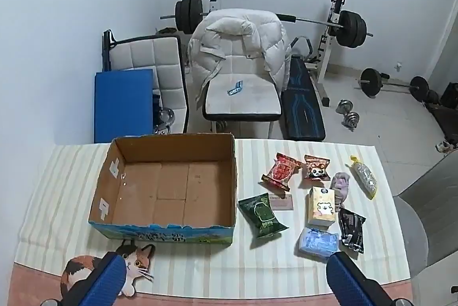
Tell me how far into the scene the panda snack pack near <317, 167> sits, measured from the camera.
64.9 cm
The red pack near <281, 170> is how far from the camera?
65.5 cm
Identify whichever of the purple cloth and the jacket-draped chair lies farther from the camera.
the jacket-draped chair
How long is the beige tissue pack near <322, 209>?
10.6 cm
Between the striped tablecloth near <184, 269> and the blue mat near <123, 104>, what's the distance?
85.3 cm
